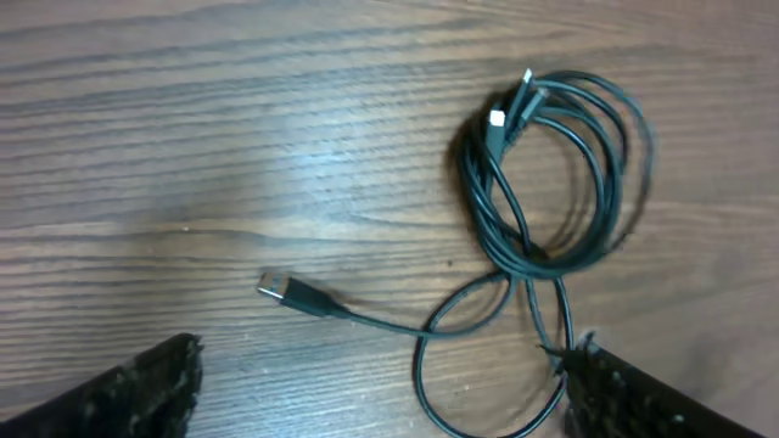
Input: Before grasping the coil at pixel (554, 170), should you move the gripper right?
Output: yep
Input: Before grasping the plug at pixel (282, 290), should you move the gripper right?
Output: nope
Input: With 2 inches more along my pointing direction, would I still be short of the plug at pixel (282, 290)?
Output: yep
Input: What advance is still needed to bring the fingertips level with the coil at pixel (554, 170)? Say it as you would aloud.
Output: seven inches
